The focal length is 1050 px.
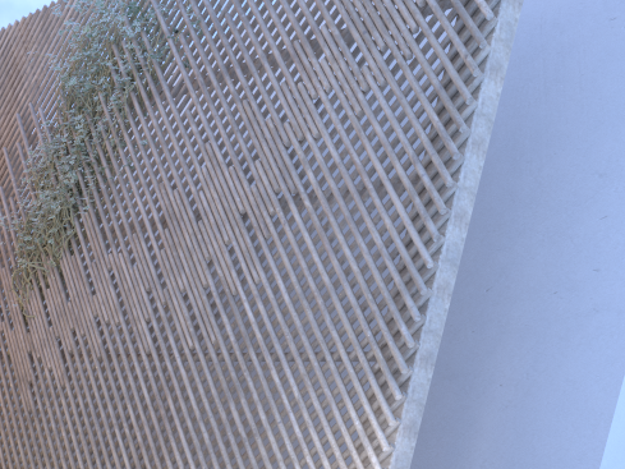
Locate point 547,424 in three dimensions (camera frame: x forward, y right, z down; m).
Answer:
(5.33, 1.16, 0.87)

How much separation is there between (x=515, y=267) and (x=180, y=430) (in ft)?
6.34

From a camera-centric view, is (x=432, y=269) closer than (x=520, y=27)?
Yes

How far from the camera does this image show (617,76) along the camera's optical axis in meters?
5.91

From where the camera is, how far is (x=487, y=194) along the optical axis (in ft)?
20.9

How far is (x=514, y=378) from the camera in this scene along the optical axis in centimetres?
564

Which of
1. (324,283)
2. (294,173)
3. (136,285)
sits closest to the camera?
(324,283)

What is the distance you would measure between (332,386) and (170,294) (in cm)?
123

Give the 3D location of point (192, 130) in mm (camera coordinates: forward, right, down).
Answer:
(6655, -679, -531)

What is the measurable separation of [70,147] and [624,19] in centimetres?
353

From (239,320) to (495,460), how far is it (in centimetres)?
150

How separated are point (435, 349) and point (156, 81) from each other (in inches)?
121

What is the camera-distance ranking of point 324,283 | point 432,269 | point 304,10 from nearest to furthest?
point 432,269
point 324,283
point 304,10

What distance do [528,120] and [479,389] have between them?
1.40 metres

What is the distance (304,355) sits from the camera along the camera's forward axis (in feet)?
17.6

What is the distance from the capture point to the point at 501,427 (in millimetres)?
5570

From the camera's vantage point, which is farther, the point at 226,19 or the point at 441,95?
the point at 226,19

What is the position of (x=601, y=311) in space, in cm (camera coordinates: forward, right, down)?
(537, 136, 35)

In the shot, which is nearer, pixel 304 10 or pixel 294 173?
pixel 294 173

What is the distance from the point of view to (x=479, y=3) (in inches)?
206

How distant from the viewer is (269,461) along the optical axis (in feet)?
17.0

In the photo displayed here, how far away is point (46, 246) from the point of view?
7565mm

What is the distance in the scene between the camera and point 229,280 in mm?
5914
